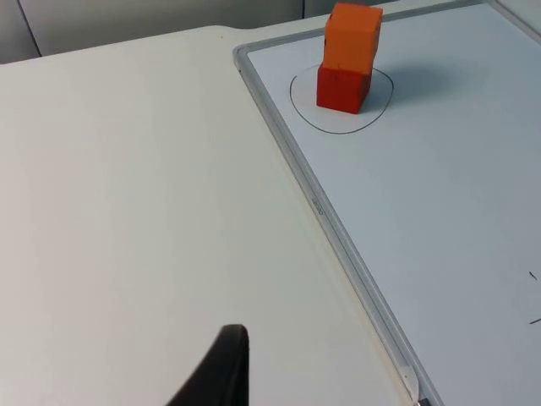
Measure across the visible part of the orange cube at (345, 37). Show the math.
Physical size ≈ 5.6 cm
Opposite edges: (324, 34), (378, 42)
Size in pixels = √((378 − 324)² + (42 − 34)²) = 55 px
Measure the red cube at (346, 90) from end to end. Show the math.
Physical size ≈ 5.7 cm
Opposite edges: (317, 86), (366, 94)
Size in pixels = √((366 − 317)² + (94 − 86)²) = 50 px
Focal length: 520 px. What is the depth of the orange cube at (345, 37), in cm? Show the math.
Distance from the camera = focal length × physical size / size in pixels = 520 × 5.6 / 55 = 52.9 cm
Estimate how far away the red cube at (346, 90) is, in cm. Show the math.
Distance from the camera = focal length × physical size / size in pixels = 520 × 5.7 / 50 = 59.3 cm
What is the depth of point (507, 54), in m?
0.67
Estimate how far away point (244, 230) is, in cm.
49.6
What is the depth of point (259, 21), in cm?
81.6
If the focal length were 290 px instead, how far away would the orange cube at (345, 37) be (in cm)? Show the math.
Distance from the camera = focal length × physical size / size in pixels = 290 × 5.6 / 55 = 29.5 cm
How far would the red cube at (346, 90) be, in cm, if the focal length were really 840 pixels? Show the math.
Distance from the camera = focal length × physical size / size in pixels = 840 × 5.7 / 50 = 95.8 cm
